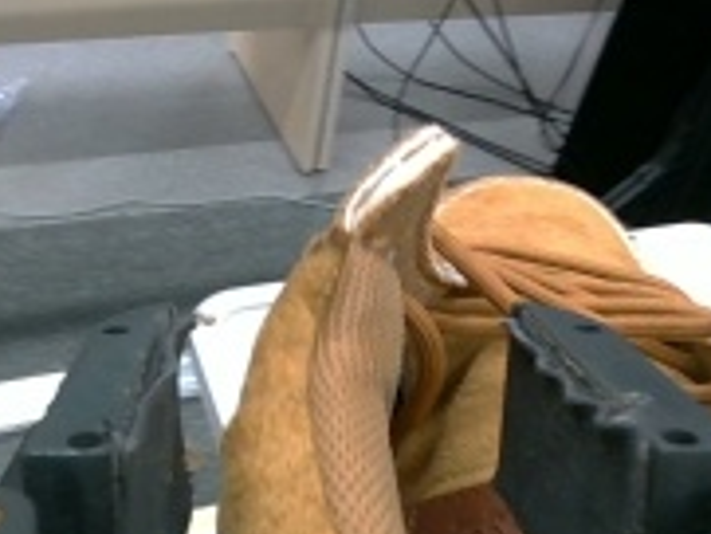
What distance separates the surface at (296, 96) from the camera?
Maybe 184.2 cm.
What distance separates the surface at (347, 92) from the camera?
Maybe 216.0 cm.
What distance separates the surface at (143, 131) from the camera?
Maybe 190.4 cm.
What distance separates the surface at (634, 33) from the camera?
Maybe 142.0 cm.
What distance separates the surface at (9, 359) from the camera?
Maybe 132.2 cm.
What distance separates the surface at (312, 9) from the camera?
Maybe 158.5 cm.
